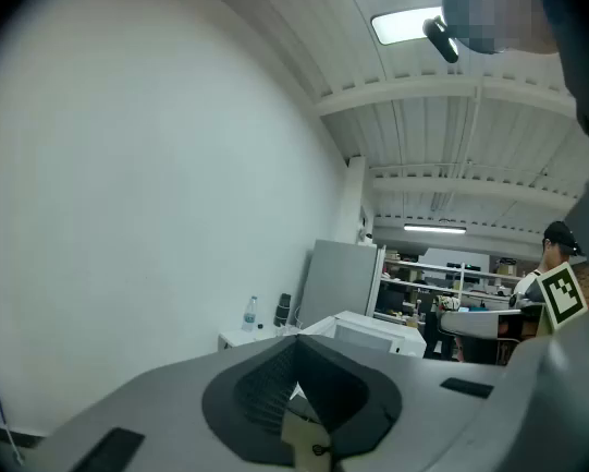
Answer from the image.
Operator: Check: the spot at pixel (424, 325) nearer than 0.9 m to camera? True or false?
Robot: False.
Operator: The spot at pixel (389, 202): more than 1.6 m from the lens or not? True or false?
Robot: True.
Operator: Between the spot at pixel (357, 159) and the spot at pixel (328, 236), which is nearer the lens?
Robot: The spot at pixel (328, 236).
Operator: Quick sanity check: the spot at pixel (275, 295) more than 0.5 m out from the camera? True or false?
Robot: True.
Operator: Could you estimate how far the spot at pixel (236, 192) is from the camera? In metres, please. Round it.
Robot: 0.9 m.
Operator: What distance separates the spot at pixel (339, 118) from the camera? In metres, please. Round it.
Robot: 1.7 m.
